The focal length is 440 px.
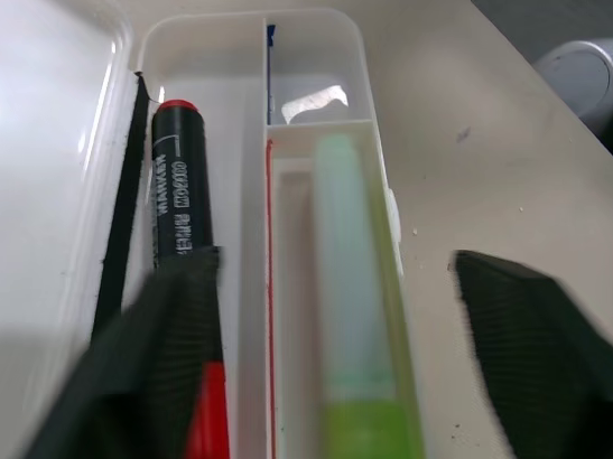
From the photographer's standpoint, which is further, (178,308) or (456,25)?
(456,25)

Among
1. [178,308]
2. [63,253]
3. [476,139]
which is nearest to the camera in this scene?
[178,308]

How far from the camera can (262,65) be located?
0.628ft

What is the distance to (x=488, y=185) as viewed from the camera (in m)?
0.17

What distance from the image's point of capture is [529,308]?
0.07 m

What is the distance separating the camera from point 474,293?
0.09m

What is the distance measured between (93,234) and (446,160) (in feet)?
0.44

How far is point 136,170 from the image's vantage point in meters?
0.15

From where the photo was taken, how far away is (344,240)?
13.2 cm

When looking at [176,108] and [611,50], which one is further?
[611,50]

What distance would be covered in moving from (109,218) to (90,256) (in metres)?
0.01

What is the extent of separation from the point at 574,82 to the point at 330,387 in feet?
1.13

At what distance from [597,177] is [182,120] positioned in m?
0.16

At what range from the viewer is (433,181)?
0.17 metres

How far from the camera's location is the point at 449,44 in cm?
21.1

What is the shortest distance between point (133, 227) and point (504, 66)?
17.6cm

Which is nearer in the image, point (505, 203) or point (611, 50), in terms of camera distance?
point (505, 203)

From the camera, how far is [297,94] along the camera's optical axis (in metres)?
0.19

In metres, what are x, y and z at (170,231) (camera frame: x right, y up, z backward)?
(-0.042, -0.001, -0.135)

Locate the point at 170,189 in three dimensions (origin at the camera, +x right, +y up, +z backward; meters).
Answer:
(-0.044, 0.013, -0.142)

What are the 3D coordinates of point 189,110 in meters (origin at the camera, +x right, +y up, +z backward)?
(-0.043, 0.044, -0.161)

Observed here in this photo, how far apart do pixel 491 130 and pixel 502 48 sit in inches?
2.02

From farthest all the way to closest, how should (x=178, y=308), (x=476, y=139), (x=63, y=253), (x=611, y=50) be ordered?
(x=611, y=50)
(x=476, y=139)
(x=63, y=253)
(x=178, y=308)
